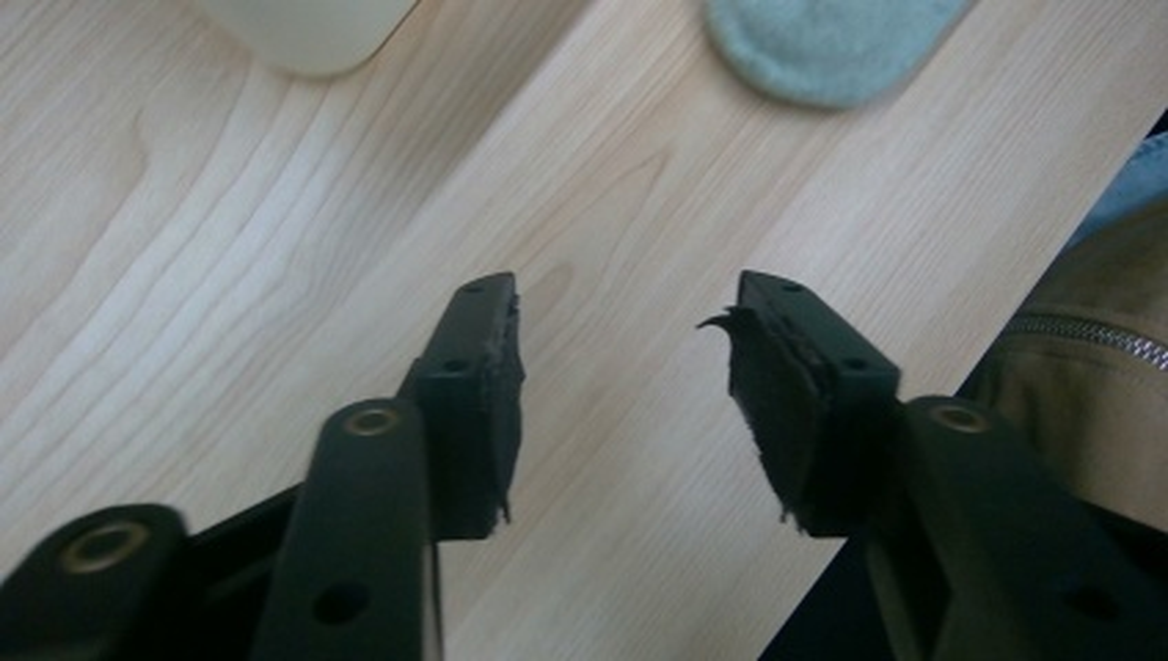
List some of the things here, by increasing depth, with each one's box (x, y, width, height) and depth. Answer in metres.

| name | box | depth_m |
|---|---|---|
| light blue fabric coaster | [705, 0, 265, 107] | 0.186 |
| brown bag with zipper | [972, 201, 196, 331] | 0.214 |

